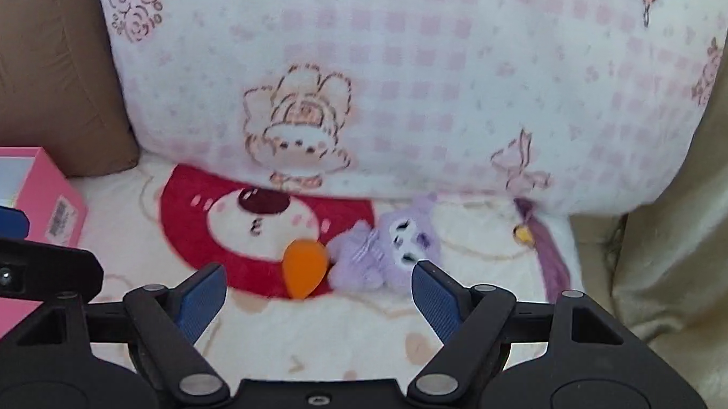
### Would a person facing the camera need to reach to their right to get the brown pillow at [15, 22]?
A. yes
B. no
A

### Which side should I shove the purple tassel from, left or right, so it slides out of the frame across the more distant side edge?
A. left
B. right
B

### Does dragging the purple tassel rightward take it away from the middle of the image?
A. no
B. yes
B

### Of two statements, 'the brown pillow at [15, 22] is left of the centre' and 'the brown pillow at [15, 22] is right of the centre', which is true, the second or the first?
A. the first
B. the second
A

